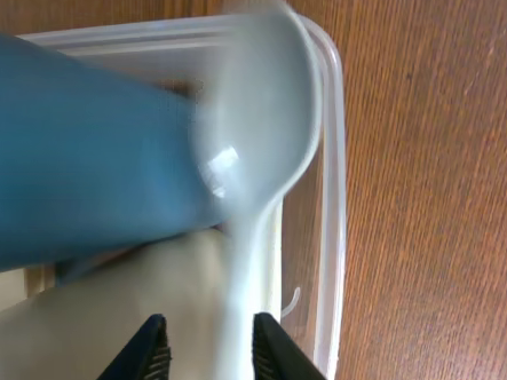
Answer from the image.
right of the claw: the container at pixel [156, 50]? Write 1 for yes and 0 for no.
0
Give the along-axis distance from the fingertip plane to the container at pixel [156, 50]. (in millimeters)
~171 mm
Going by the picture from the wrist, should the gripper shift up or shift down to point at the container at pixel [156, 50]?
Up
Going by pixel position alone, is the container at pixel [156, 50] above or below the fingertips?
Above
